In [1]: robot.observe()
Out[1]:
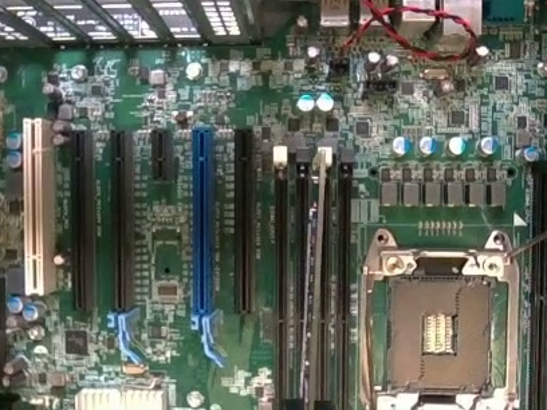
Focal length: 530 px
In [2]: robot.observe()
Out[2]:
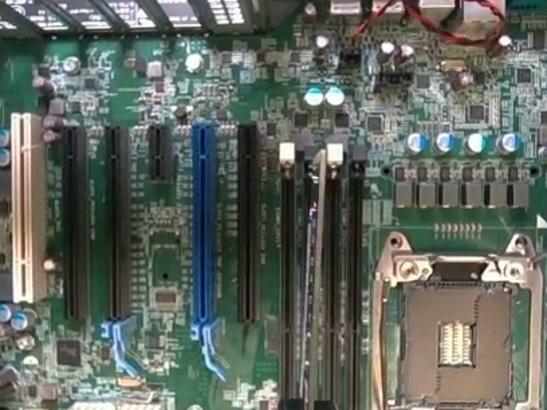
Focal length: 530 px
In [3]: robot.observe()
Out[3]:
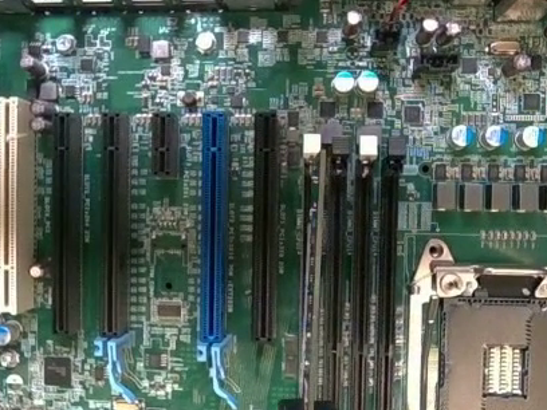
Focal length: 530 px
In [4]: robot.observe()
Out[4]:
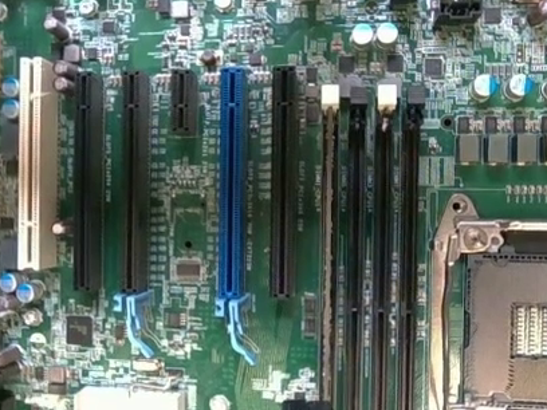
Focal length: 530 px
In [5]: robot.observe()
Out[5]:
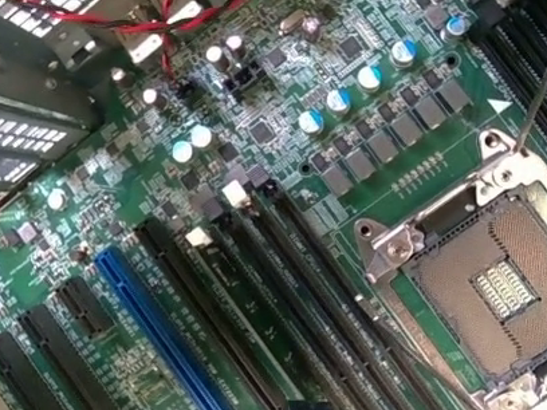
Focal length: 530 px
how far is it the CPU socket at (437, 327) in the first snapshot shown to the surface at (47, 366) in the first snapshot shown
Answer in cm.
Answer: Approximately 20.0 centimeters.
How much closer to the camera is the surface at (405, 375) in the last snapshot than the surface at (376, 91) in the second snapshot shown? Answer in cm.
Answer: 4.8 centimeters.
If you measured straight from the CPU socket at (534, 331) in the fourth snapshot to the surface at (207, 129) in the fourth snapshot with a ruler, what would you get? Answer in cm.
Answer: Approximately 15.1 centimeters.
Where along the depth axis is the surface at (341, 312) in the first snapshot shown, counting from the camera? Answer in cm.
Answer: Approximately 26.1 centimeters.
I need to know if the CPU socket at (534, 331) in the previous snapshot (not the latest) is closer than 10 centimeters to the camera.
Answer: No.
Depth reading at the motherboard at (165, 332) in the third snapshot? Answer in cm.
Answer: Approximately 21.8 centimeters.
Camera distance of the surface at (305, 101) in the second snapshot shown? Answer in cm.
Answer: Approximately 24.6 centimeters.
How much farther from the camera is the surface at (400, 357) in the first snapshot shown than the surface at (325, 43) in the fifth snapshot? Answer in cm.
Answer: 5.8 centimeters.
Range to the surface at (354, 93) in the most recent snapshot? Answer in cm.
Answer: Approximately 20.1 centimeters.
